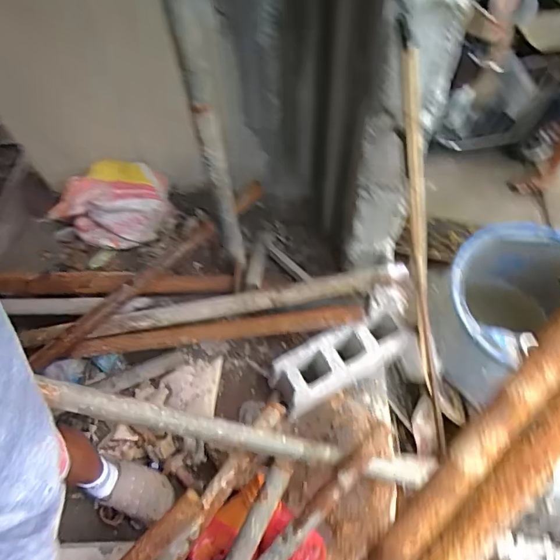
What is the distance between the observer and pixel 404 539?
21.08 inches

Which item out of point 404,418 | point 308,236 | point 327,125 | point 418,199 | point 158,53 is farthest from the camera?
point 404,418

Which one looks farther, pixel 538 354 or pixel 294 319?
pixel 294 319

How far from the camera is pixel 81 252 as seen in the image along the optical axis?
1.522 metres

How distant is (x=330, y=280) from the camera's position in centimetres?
119.0

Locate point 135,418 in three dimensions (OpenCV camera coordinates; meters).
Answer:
(-0.265, 0.255, 0.845)

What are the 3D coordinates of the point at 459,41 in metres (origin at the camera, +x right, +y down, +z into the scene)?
(0.291, -0.386, 0.743)

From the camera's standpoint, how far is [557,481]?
1.577 metres

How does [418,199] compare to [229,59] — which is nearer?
[418,199]

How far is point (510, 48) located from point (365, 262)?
1.747 meters

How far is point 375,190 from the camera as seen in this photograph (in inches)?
40.74

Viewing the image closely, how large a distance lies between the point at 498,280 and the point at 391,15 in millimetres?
1459

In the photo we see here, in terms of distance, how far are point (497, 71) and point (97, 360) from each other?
7.522ft

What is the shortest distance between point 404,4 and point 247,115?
0.699m

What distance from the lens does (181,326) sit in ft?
4.050

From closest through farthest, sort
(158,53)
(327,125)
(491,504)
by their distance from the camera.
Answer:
(491,504) → (158,53) → (327,125)

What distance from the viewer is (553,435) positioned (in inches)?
19.62

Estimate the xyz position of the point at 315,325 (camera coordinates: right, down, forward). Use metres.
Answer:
(0.093, 0.118, 1.189)

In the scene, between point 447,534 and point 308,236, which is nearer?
point 447,534

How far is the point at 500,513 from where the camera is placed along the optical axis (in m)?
0.504

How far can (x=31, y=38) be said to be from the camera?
4.090 feet

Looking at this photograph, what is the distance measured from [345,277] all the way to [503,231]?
853 millimetres

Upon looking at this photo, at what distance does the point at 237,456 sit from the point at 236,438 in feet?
0.288
